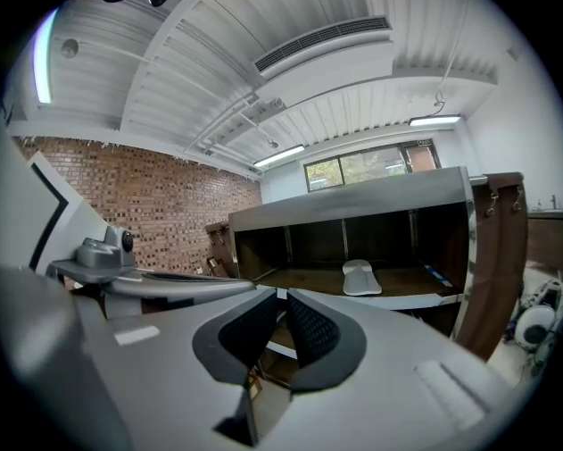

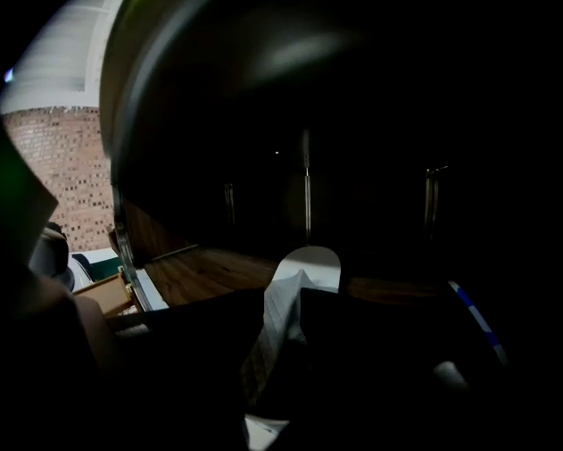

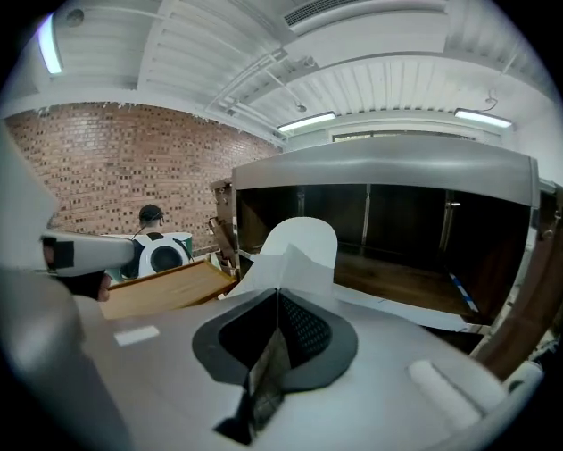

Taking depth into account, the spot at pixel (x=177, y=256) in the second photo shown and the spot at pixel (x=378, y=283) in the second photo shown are 0.5 m apart.
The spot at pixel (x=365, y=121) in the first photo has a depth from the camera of 2.2 m.
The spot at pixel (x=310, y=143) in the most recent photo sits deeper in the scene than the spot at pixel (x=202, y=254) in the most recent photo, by 0.9 m.
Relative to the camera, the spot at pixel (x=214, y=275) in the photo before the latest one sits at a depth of 0.3 m.
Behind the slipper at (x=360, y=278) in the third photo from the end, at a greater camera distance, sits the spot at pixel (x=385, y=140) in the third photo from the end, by 2.0 m.
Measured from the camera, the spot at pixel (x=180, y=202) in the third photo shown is 1.8 m away.
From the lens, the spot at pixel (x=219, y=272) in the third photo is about 0.5 m away.
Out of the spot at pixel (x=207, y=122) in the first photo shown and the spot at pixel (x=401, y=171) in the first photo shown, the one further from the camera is the spot at pixel (x=401, y=171) in the first photo shown.
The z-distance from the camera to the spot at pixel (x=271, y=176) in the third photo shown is 0.3 m.
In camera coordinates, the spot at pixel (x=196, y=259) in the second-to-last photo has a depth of 0.3 m.
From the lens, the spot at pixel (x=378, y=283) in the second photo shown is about 0.2 m away.
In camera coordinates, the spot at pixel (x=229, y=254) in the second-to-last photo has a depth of 0.4 m.
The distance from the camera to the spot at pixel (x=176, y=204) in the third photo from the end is 1.9 m.
